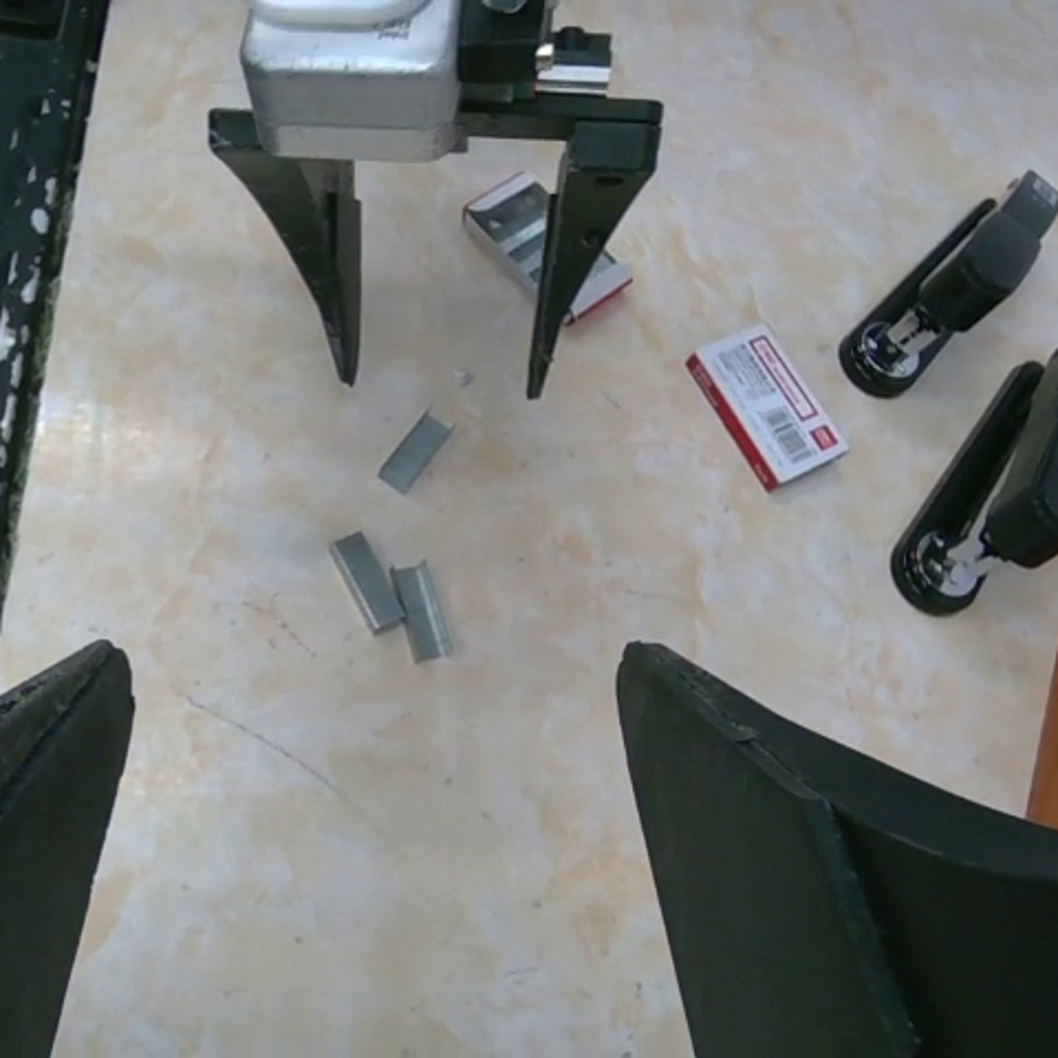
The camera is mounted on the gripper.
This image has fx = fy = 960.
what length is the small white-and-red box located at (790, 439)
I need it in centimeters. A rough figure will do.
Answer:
about 7 centimeters
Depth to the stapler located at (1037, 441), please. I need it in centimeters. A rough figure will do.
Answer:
about 37 centimeters
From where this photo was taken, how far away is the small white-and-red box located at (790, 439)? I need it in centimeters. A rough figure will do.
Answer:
about 40 centimeters
